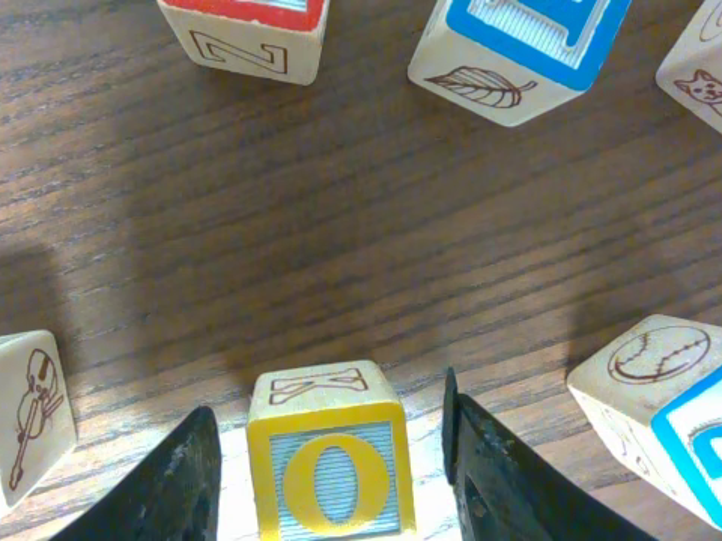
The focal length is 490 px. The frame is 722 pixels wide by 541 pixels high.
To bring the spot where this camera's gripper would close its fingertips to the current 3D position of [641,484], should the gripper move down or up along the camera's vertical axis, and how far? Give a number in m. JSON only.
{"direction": "down", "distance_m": 0.021}

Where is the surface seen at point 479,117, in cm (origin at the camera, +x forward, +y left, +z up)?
(12.0, -2.8, 3.7)

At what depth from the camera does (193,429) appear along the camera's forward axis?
0.261 ft

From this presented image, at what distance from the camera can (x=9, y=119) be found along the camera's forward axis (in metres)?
0.10

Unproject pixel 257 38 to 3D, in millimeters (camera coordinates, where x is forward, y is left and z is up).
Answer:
(89, 19, 43)

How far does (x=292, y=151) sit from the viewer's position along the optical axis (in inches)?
4.49

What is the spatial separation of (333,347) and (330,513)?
0.04m

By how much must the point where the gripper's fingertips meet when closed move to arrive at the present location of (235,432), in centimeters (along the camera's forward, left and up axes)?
(2.2, 2.3, -0.5)

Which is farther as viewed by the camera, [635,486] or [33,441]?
[635,486]

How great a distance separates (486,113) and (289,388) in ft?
0.25

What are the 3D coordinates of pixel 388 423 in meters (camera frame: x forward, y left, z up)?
(0.087, -0.005, -0.027)

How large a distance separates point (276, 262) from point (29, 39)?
0.248 feet

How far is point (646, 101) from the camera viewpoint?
0.13m

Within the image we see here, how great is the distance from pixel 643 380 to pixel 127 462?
0.12 metres

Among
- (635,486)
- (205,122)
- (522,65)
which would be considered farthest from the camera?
(635,486)

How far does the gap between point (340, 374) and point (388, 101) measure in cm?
6.5

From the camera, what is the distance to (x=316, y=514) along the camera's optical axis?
0.09m

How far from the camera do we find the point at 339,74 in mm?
115

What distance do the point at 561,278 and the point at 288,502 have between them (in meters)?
0.08

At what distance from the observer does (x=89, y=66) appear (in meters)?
0.11

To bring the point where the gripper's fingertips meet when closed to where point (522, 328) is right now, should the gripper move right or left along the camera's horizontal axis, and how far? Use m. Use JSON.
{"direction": "right", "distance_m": 0.048}

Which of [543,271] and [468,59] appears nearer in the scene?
[468,59]

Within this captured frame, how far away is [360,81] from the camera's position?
0.12 m

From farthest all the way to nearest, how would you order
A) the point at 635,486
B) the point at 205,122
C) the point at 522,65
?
the point at 635,486
the point at 205,122
the point at 522,65

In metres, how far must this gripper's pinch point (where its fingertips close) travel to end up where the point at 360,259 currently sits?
0.04

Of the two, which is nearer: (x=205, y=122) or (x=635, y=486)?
(x=205, y=122)

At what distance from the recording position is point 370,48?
115 millimetres
